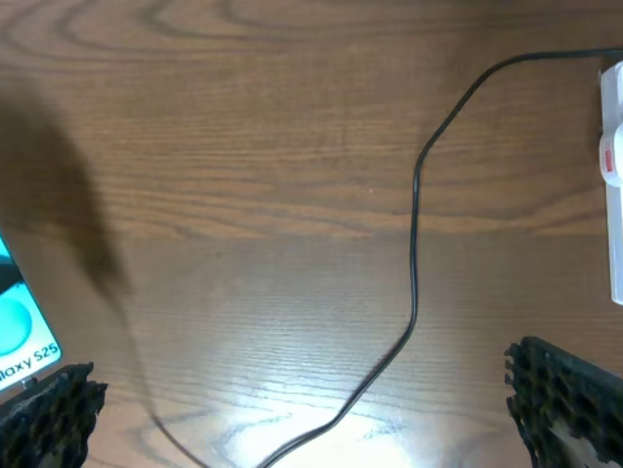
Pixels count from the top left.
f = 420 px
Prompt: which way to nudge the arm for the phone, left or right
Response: My answer: left.

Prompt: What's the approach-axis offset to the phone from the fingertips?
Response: 21.4 centimetres in the pointing direction.

